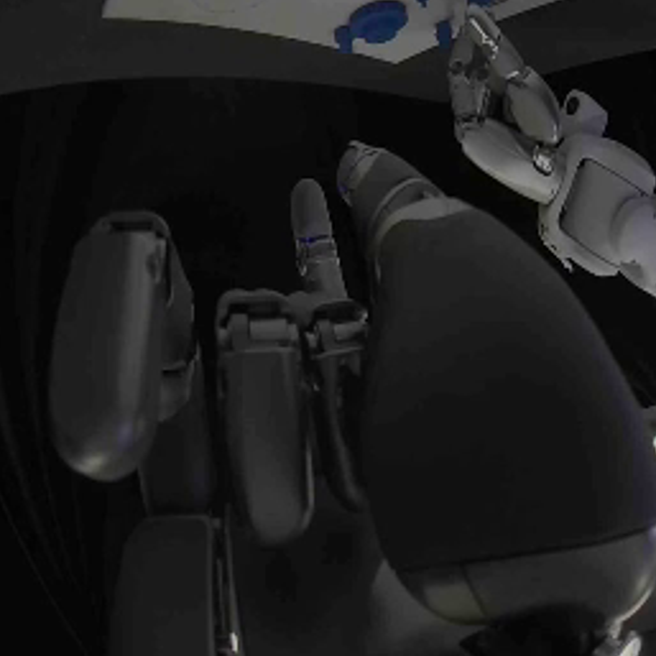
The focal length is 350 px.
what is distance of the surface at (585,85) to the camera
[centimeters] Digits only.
74.8
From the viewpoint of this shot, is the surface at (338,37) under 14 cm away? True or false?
false
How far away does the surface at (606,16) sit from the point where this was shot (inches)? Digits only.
10.7
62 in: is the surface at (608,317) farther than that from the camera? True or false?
false
